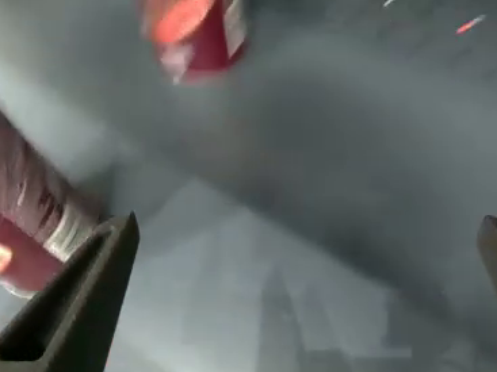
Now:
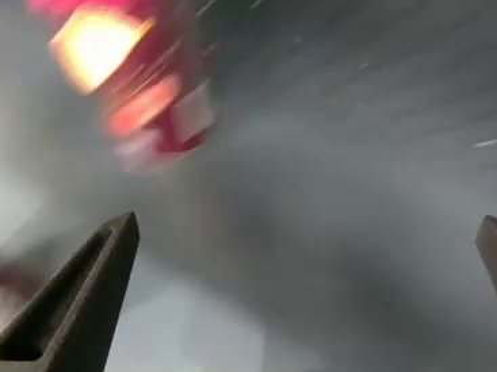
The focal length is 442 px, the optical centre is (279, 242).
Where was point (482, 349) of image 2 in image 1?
out of view
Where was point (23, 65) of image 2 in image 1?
out of view
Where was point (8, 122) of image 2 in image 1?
[50, 31]
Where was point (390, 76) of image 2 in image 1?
out of view
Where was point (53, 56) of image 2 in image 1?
out of view
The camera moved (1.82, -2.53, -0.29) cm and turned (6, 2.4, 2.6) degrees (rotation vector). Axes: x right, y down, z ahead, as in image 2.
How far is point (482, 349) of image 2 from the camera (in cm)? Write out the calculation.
In image 1: out of view, so can't triangulate
Estimated depth ~ 24.8 cm
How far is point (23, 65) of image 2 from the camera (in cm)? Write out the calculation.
In image 1: out of view, so can't triangulate
Estimated depth ~ 40.3 cm
